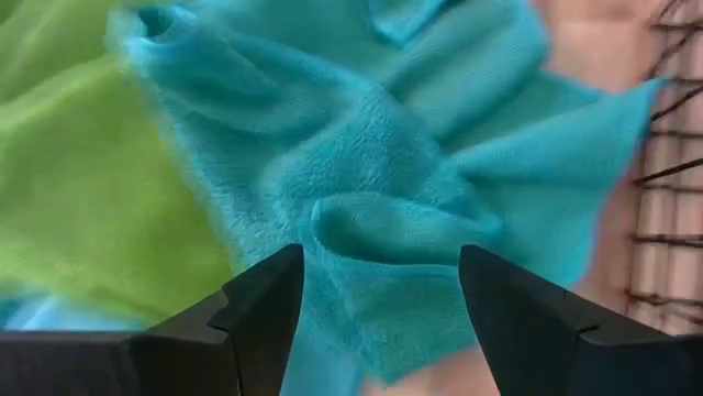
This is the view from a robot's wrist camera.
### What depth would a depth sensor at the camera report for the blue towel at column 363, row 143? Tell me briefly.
Roughly 15.9 cm.

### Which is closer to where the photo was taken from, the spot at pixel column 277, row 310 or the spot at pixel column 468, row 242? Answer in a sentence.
The nearer one is the spot at pixel column 277, row 310.

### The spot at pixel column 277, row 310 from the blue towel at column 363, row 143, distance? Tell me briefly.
Roughly 9.6 cm in a straight line.

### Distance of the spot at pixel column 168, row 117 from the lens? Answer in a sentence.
I'd estimate 15.1 cm.

